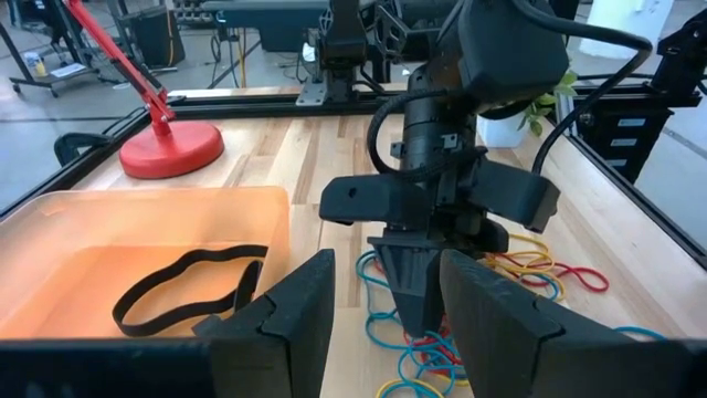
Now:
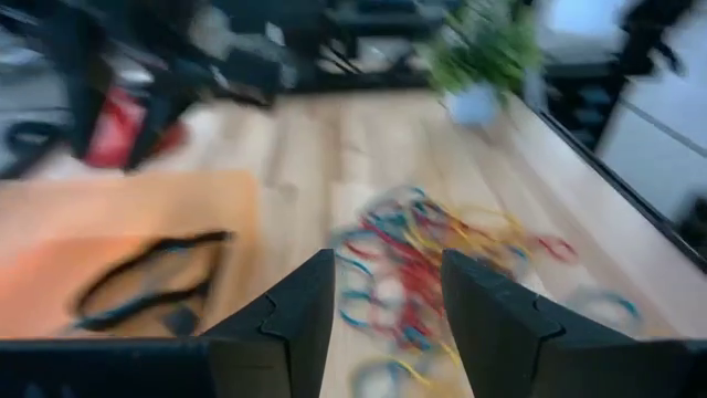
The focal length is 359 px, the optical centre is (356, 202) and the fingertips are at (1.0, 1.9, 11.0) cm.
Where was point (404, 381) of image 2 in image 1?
out of view
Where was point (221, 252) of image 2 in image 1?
[252, 267]
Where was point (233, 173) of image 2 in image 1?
[266, 189]
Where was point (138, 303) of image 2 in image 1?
[174, 313]
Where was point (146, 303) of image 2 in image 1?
[182, 313]
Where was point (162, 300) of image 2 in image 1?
[198, 311]
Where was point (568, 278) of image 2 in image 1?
[599, 308]
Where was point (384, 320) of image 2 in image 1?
[411, 343]
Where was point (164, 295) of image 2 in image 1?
[198, 306]
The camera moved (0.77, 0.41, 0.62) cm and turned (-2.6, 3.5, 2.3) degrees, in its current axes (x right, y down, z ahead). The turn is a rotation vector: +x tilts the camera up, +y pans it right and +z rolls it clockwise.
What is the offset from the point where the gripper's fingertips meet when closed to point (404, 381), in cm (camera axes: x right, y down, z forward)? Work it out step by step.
Match in image 1: out of view, so can't triangulate
Estimated depth ≈ 23.9 cm
Right of the camera = (x − centre x) × depth ÷ focal length = (404 − 356) × 23.9 ÷ 359 = 3.2 cm
Down from the camera = (y − centre y) × depth ÷ focal length = (381 − 202) × 23.9 ÷ 359 = 11.9 cm
Offset = (right, down, depth) − fingertips = (3.2, 11.9, 23.9) − (1.0, 1.9, 11.0) = (2.2, 10.0, 12.9) cm
Between the fingers? no
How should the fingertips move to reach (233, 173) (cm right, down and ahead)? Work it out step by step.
Match in image 1: (266, 189)
Lens distortion: small
Corrected for the turn = (266, 189) rotated by (2.6, -3.5, -2.3) degrees = (241, 176)
Parallax in x = 241 − 233 = 8 px, too small to triangulate
Estimated depth ≈ 33.5 cm
Right of the camera = (x − centre x) × depth ÷ focal length = (233 − 356) × 33.5 ÷ 359 = -11.5 cm
Down from the camera = (y − centre y) × depth ÷ focal length = (173 − 202) × 33.5 ÷ 359 = -2.7 cm
Offset = (right, down, depth) − fingertips = (-11.5, -2.7, 33.5) − (1.0, 1.9, 11.0) = (-12.5, -4.6, 22.5) cm
Between the fingers? no
